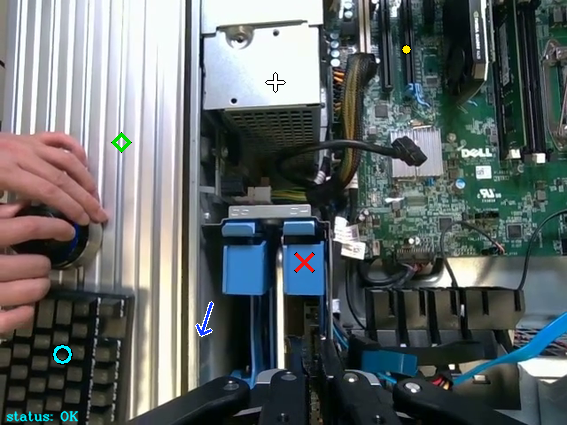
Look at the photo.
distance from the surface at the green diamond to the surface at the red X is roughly 28 centimetres
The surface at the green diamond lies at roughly 37 centimetres from the camera.
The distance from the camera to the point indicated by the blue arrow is 18 centimetres.
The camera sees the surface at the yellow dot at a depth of 32 centimetres.
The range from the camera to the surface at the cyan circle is 31 centimetres.
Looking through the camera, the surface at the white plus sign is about 18 centimetres away.
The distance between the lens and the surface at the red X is 18 centimetres.
